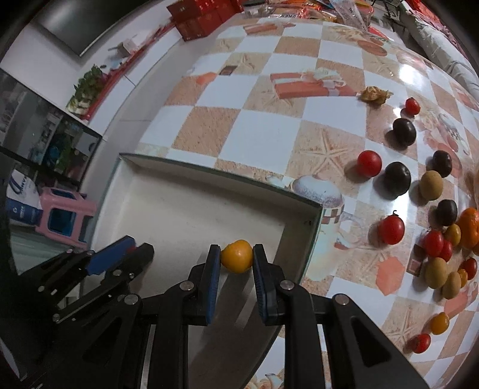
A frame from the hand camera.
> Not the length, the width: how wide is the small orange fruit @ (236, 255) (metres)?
0.020 m
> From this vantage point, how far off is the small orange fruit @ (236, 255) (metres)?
0.106 m
